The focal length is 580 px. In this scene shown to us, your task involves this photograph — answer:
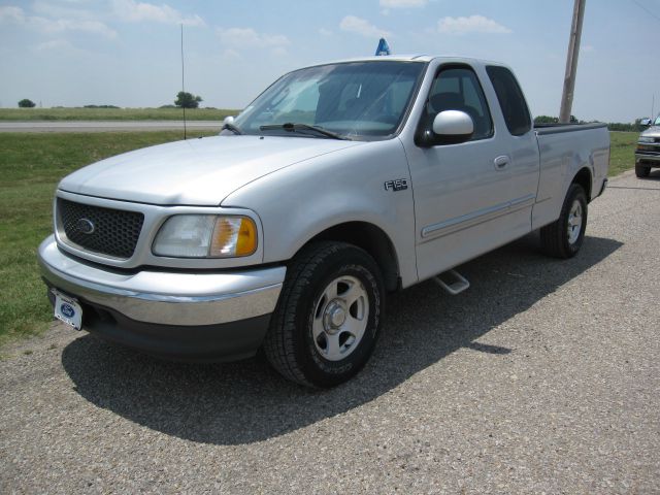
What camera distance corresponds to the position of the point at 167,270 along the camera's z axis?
2.73 metres

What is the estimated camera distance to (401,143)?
11.5 ft

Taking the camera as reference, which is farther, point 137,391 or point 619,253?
point 619,253

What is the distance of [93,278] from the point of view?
9.43 feet

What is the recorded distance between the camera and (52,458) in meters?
2.65

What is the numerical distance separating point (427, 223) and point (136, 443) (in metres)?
2.09

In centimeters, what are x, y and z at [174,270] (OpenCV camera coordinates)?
(-72, 11, 272)

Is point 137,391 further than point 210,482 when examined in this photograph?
Yes

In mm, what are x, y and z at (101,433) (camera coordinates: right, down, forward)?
(-1109, 904, 2834)

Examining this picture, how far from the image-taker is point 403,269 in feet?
11.7

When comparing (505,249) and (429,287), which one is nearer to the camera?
(429,287)

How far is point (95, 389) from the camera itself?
3.26 metres

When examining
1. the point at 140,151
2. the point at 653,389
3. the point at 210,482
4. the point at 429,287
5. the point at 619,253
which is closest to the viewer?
the point at 210,482

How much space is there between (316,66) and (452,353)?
7.93 feet

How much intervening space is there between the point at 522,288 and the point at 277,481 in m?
3.24

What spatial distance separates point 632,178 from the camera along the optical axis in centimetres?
1375

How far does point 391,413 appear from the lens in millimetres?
2986

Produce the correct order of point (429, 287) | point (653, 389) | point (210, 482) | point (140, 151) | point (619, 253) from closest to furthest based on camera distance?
point (210, 482)
point (653, 389)
point (140, 151)
point (429, 287)
point (619, 253)

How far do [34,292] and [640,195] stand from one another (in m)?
10.3

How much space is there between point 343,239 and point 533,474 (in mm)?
1577

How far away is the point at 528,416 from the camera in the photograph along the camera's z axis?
2949 millimetres

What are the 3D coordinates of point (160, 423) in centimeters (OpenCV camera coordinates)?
(-85, 88, 293)

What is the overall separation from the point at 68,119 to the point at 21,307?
32175 mm
